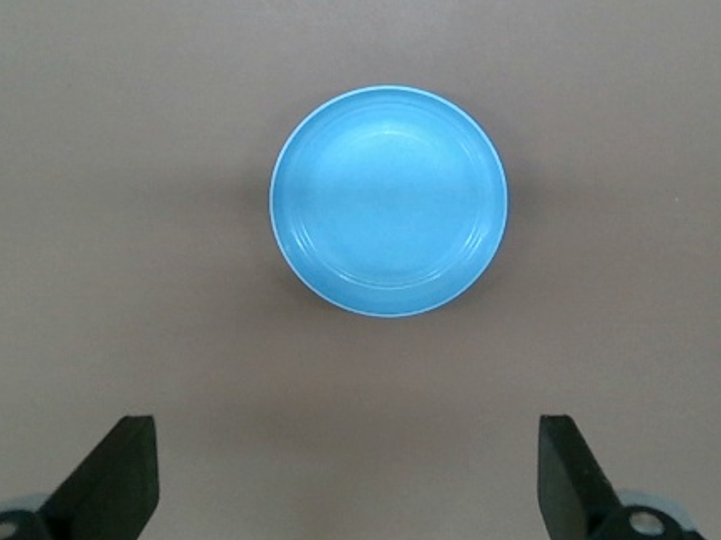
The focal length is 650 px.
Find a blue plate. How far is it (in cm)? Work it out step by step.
Position in the image: (390, 186)
Endpoints: (271, 201), (506, 201)
Size in the image = 506 - 271 = 235 px
True size ≈ 19.6 cm
Distance from the camera = focal length · true size / size in the image = 650 · 19.6 / 235 = 54.2 cm
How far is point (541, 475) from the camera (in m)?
0.15
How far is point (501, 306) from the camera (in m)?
0.59
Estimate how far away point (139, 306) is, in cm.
58.0
